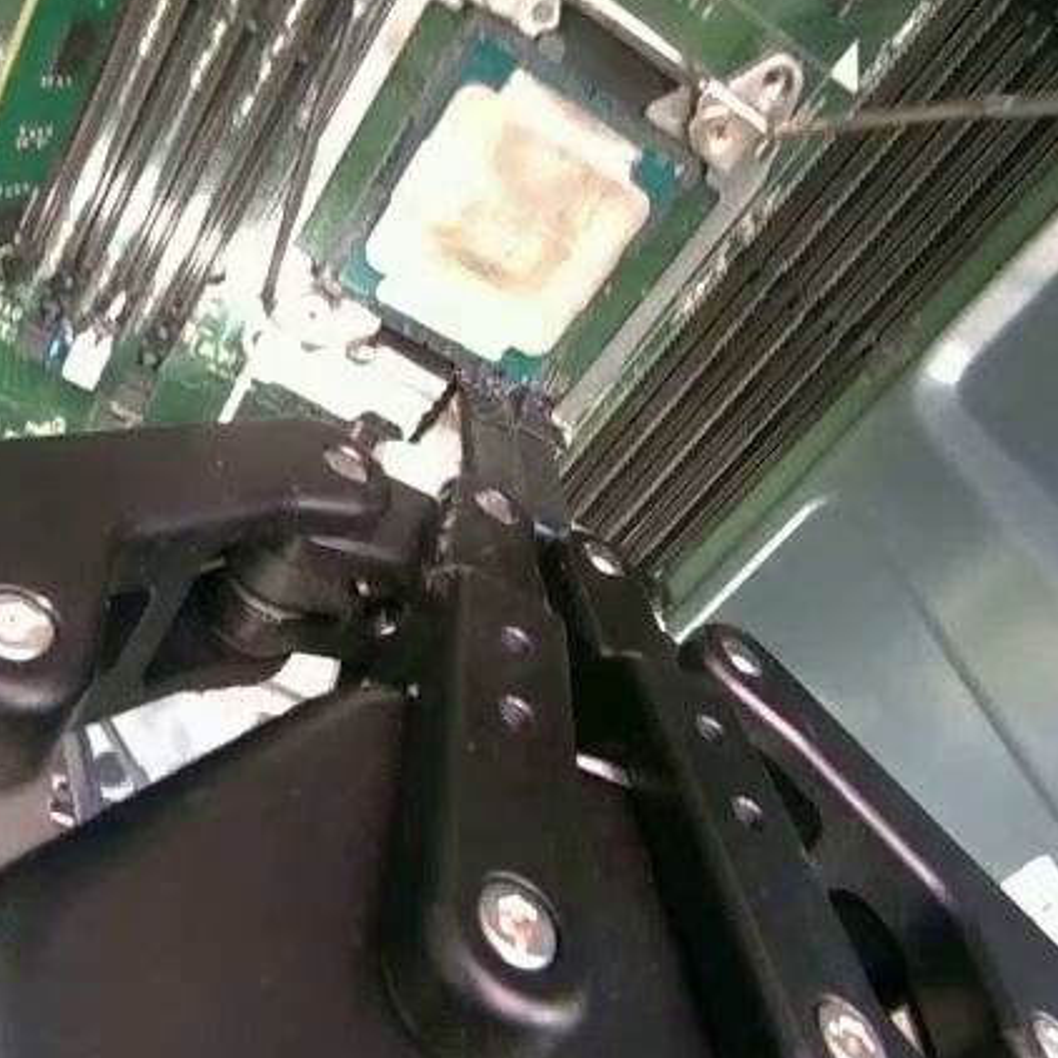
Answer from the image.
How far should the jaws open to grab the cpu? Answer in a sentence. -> A gripper closing on the cpu needs an opening of about 43 mm.
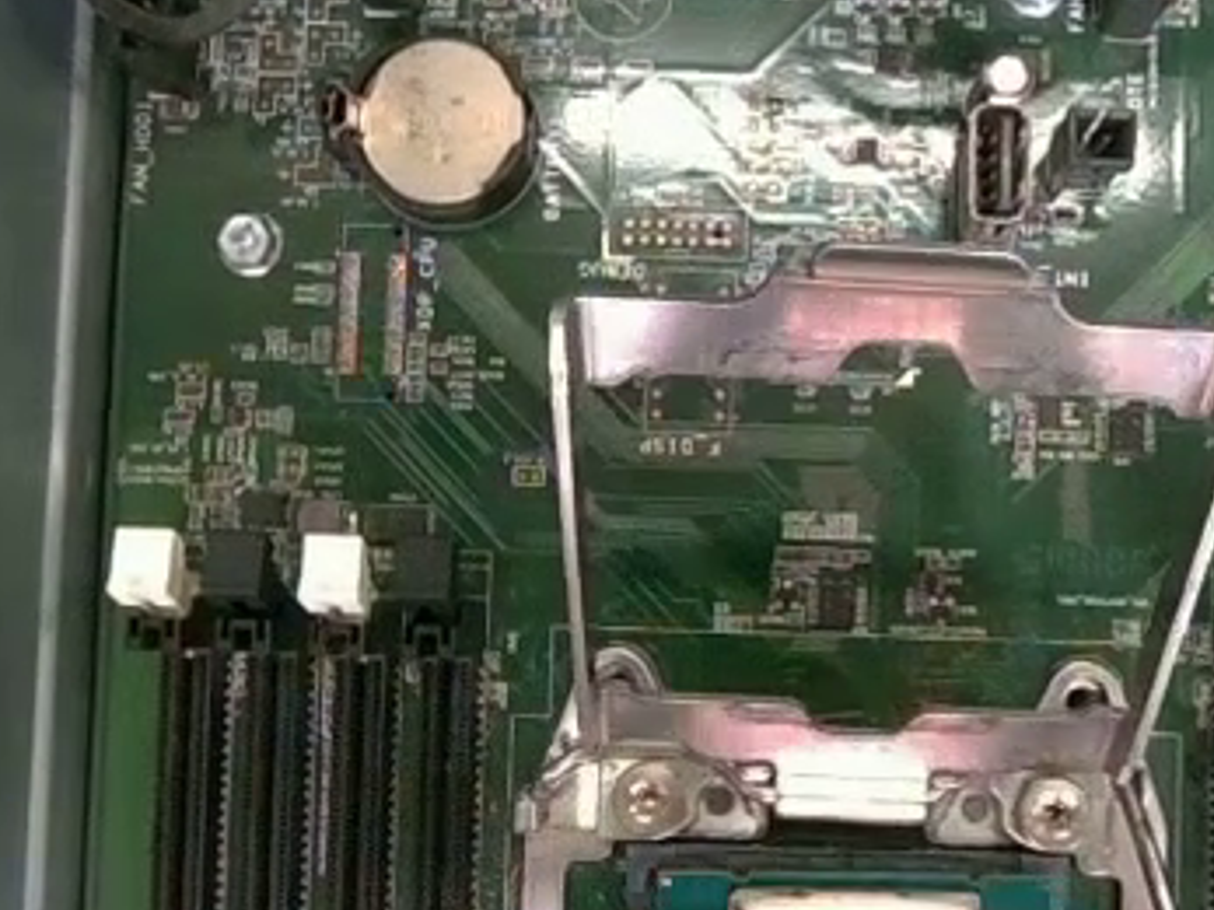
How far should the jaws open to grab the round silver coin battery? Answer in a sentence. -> A gripper closing on the round silver coin battery needs an opening of about 22 mm.
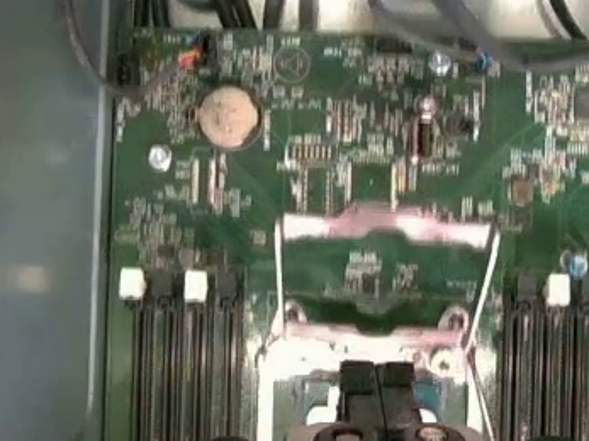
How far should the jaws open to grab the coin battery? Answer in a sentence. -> A gripper closing on the coin battery needs an opening of about 21 mm.
